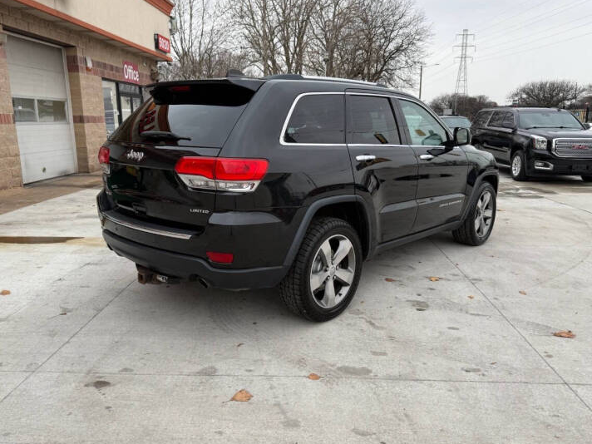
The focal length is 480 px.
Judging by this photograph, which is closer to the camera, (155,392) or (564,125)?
(155,392)

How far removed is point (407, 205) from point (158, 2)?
606 inches

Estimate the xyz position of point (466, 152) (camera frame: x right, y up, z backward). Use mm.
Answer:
(1906, 778, -5371)

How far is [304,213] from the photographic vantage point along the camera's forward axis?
3291 millimetres

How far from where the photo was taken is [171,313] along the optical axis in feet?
12.6

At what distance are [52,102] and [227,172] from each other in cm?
1080

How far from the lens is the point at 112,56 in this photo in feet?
47.0

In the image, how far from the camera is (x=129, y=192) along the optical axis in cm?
350

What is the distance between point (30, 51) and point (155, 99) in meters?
9.06

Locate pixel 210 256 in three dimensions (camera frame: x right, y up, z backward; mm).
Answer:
(-543, -220, -3063)

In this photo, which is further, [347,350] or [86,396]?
[347,350]

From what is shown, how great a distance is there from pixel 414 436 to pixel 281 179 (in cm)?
169

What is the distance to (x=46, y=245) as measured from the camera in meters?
5.67

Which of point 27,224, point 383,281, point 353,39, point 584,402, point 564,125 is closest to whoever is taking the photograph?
point 584,402

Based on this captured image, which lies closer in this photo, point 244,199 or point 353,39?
point 244,199

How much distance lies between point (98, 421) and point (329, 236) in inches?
73.9

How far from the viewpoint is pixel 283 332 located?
3.54 m

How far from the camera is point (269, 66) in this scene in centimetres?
3265

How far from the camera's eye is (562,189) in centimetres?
1106

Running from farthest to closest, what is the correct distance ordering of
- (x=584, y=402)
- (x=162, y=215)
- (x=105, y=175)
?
(x=105, y=175), (x=162, y=215), (x=584, y=402)

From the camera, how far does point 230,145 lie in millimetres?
3002

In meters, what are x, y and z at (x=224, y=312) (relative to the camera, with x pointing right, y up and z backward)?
(-0.58, -0.73, -3.89)

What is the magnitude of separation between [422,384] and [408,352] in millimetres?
398
